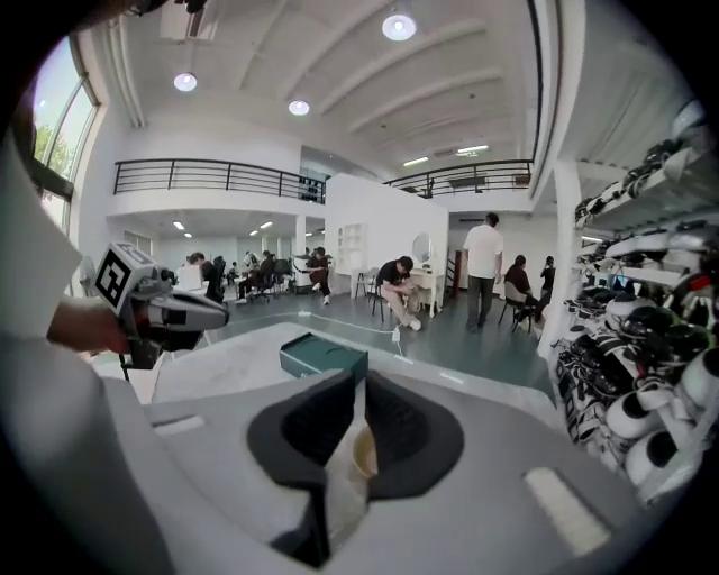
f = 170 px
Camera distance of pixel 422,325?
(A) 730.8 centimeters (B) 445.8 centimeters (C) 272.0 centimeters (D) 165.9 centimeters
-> C
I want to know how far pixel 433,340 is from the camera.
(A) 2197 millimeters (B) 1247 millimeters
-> A
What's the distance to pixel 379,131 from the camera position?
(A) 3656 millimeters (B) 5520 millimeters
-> B
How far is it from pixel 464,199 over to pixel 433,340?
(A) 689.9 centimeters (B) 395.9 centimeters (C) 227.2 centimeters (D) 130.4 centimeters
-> B
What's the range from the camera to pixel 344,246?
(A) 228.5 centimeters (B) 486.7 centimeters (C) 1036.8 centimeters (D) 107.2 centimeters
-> B
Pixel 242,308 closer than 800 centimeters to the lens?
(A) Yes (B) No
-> A
